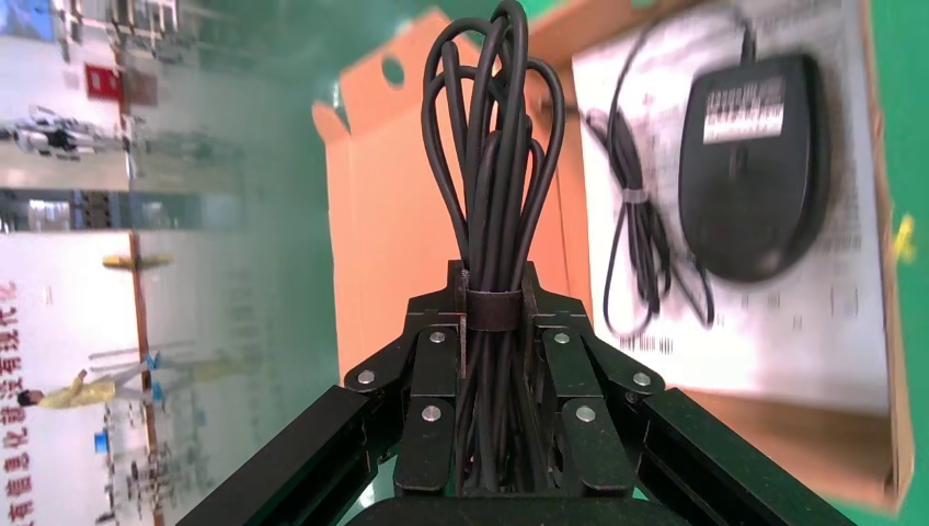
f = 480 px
Input: Let me know the depth of the mouse. Answer in a sentence.
Output: The distance from the camera to the mouse is 22.1 cm.
Input: What's your best estimate of how long the mouse is? Answer in a sentence.
Output: The span of the mouse along its longest direction is 10.3 cm.
